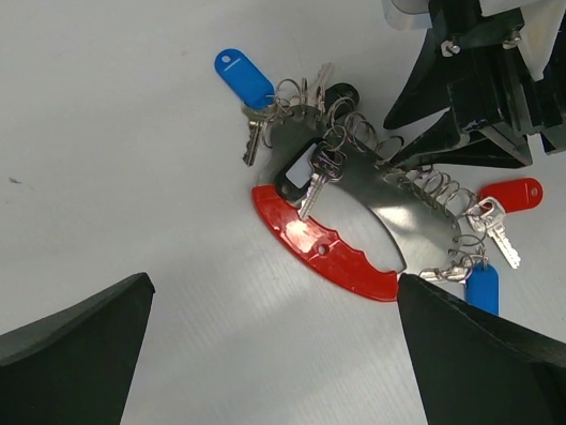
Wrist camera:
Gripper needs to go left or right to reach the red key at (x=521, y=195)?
Right

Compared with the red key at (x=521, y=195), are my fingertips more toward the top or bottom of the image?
Bottom

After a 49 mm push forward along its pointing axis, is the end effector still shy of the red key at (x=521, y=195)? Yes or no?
Yes

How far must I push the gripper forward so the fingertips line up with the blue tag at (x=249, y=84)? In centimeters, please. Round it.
17 cm

